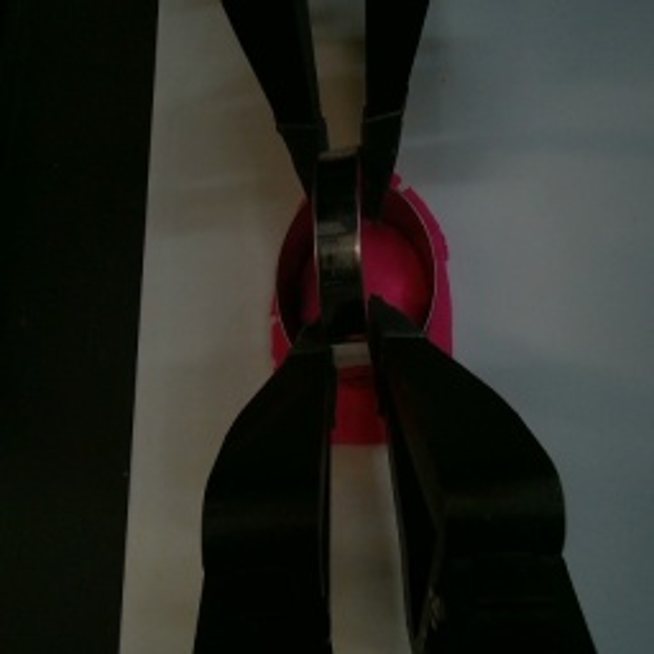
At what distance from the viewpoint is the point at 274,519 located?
71 millimetres

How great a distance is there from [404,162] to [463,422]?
0.10 meters

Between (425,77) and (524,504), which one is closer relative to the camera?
(524,504)

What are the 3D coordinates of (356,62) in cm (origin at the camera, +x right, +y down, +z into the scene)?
(1.3, -8.1, 16.2)

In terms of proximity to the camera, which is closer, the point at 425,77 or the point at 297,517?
the point at 297,517

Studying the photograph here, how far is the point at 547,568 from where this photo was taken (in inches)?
2.71

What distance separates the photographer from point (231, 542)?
70 mm

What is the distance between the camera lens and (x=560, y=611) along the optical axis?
0.06 m

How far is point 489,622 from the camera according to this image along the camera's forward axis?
0.06 m

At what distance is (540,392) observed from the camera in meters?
0.14

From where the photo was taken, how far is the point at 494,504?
71mm

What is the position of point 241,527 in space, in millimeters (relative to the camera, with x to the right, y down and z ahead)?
(-15, 27, 70)

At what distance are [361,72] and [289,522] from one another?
139 millimetres

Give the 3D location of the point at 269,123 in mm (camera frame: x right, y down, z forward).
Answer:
(-23, -63, 164)

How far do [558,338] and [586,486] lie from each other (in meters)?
0.04

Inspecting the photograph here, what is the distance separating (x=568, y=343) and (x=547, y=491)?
89mm

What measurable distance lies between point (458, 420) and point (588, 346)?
91mm

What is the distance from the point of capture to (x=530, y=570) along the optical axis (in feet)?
0.23

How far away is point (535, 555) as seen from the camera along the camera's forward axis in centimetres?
7.0

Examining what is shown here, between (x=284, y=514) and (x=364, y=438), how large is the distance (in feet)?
0.26
